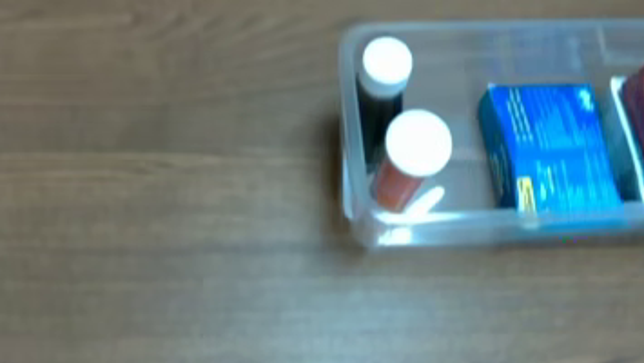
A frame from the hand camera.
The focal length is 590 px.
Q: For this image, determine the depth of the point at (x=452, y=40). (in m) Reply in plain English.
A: 0.387 m or so.
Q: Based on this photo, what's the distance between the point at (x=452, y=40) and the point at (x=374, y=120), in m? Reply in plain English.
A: I get 0.075 m.
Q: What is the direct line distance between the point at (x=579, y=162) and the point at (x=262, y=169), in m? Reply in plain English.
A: roughly 0.228 m
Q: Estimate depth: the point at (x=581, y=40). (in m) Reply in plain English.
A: Roughly 0.396 m from the viewpoint.
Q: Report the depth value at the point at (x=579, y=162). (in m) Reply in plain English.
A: I'd estimate 0.419 m.
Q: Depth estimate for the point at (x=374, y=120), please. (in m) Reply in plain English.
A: I'd say 0.374 m.
